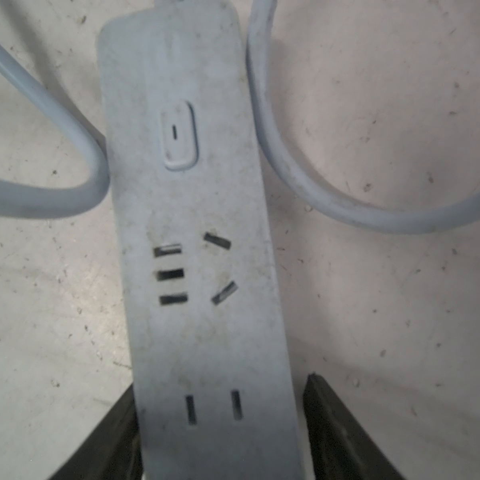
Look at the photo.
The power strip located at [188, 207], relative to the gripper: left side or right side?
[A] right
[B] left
B
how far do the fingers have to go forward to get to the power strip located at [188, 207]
0.012 meters.
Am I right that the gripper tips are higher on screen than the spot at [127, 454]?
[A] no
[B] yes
B
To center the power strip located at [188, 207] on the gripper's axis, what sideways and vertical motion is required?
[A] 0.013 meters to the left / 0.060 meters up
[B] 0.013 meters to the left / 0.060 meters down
A
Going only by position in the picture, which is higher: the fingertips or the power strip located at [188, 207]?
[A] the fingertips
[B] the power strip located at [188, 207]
B
